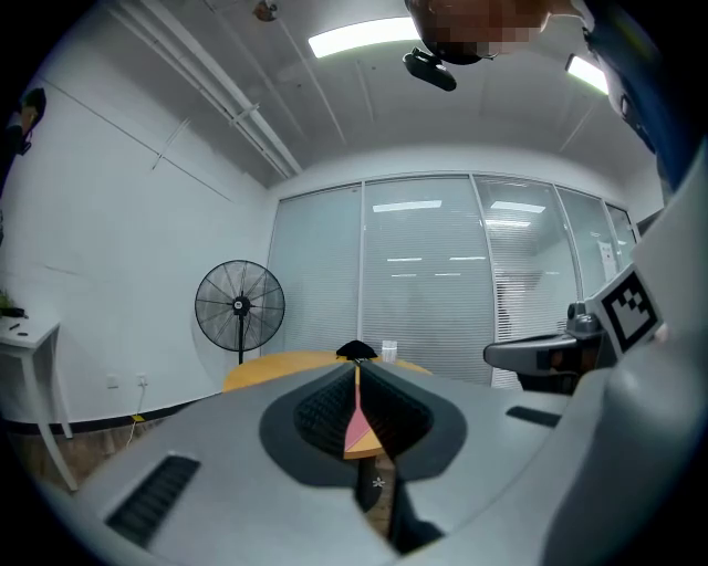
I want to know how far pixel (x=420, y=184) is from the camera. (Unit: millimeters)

1364 millimeters

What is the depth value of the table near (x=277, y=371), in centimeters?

68.0 centimeters

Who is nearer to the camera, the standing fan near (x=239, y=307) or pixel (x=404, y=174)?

the standing fan near (x=239, y=307)

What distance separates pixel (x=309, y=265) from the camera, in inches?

60.1 inches

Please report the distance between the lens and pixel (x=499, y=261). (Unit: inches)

42.1 inches

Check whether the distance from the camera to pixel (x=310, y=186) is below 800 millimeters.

no

